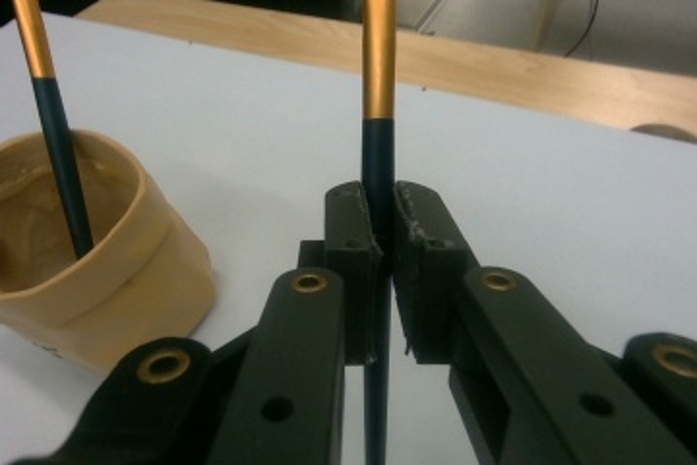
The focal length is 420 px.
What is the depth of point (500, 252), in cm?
20.0
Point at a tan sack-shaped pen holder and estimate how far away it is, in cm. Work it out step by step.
Location: (90, 305)
Edges: (4, 323), (149, 178)
Span in the image = √((149 − 4)² + (323 − 178)²) = 205 px
Real span ≈ 6.0 cm
Depth = focal length × real span ÷ span in the image = 420 × 6.0 ÷ 205 = 12.3 cm
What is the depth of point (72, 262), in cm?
18.6
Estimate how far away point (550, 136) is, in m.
0.245
